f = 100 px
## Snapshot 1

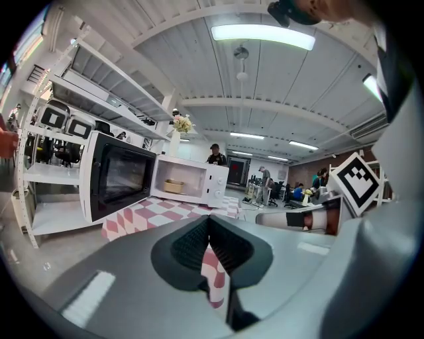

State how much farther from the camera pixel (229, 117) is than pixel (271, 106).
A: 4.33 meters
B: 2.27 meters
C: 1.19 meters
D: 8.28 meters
C
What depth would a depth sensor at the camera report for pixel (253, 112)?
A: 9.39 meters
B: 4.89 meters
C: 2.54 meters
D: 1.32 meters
C
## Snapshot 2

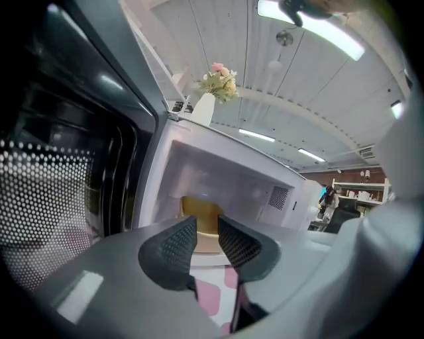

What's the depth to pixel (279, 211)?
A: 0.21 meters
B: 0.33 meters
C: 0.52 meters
A
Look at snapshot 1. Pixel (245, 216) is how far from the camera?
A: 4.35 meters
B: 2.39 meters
B
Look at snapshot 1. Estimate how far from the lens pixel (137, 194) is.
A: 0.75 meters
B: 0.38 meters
B
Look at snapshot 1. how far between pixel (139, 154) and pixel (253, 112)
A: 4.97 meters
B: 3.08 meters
B
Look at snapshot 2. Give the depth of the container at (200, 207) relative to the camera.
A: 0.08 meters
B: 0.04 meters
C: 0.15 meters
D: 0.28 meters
D
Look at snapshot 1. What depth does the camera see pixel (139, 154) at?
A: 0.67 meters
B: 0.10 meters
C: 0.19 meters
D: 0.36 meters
D
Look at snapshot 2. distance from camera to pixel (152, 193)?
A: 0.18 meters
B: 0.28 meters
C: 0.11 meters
C
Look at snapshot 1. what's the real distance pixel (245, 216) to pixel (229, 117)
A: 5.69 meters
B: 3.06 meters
B
